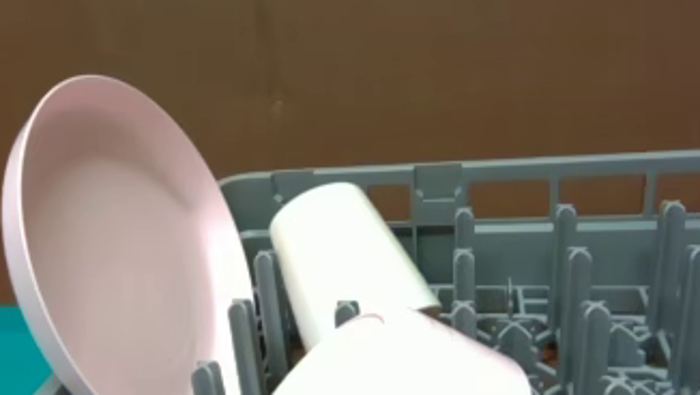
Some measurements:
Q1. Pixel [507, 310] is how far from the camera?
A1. 462 mm

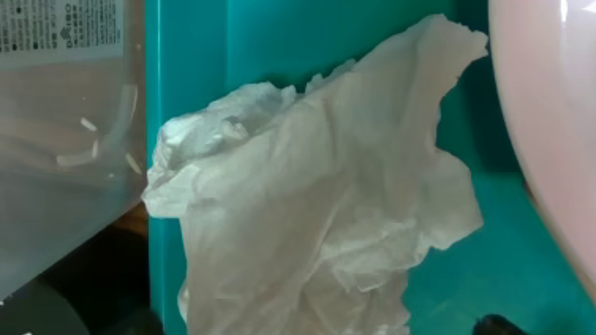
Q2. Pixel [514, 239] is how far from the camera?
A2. 128 mm

